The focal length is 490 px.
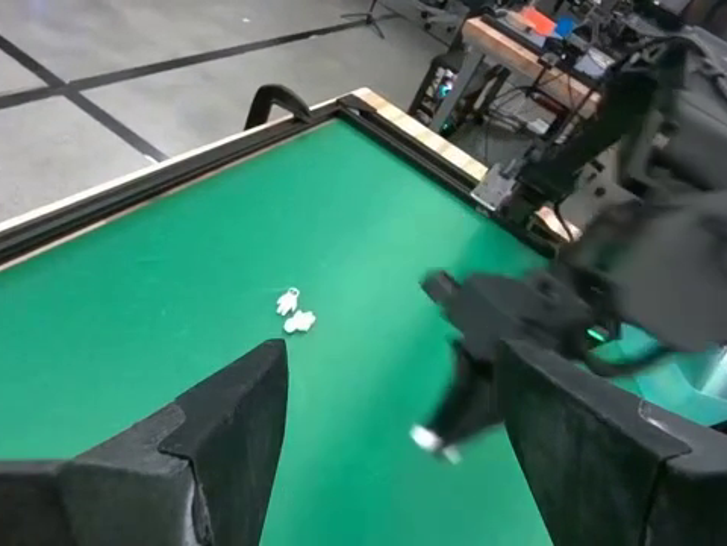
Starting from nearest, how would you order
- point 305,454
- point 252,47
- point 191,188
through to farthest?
point 305,454, point 191,188, point 252,47

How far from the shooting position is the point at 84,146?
5.448 ft

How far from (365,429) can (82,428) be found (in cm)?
23.9

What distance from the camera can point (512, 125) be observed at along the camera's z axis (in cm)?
299.3

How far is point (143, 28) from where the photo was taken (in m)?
2.42

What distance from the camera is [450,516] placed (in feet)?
1.41

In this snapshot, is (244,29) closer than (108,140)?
No

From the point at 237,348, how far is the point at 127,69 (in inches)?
83.13

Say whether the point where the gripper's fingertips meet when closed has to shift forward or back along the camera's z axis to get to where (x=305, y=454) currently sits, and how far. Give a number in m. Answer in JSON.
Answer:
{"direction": "forward", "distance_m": 0.310}

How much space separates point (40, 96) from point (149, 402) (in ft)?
6.10

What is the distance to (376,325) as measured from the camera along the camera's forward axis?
1.840 ft

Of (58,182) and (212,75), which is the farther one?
(212,75)

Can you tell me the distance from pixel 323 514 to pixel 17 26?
8.176 ft

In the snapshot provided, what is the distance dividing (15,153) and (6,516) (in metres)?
1.88

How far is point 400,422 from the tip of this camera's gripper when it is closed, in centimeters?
39.3

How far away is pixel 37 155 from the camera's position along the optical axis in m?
1.55

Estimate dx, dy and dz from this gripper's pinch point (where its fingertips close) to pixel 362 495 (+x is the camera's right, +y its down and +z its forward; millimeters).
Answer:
(-7, 168, 303)

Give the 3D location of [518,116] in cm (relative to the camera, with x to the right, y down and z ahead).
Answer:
(94.0, -95.3, 301.4)

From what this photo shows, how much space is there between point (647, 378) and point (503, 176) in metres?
0.39

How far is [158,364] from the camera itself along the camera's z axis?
0.42 m

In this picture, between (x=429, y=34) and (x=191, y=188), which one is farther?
(x=429, y=34)

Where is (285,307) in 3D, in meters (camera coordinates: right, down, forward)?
(-0.085, 0.037, 0.526)

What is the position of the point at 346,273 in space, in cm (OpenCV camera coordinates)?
(-2.2, 0.1, 60.2)

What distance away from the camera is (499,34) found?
1711 millimetres

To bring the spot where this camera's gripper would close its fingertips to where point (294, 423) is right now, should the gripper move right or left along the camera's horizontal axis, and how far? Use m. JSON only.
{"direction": "left", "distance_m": 0.069}

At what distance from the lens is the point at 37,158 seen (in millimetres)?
1538

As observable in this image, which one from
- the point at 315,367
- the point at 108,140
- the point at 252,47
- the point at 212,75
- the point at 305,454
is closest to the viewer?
the point at 305,454
